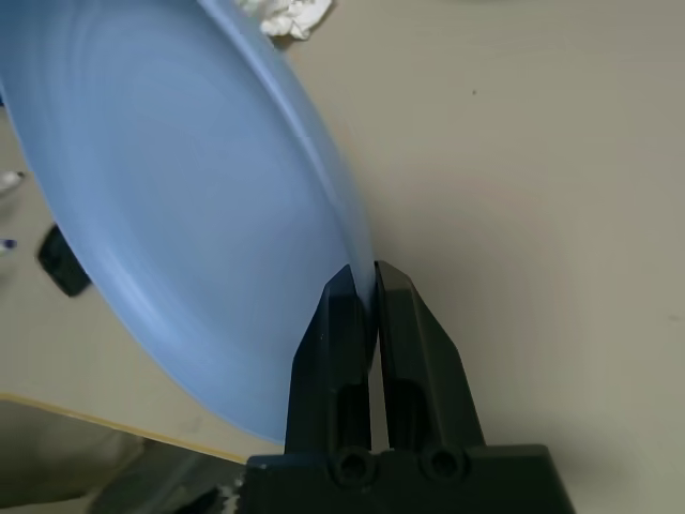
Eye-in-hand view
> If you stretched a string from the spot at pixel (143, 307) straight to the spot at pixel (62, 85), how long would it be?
About 0.102 metres
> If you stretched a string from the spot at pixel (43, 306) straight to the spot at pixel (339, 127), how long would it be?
About 0.290 metres
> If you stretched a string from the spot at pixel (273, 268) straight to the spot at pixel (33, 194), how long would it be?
About 0.373 metres
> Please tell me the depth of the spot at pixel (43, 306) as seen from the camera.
About 0.339 metres
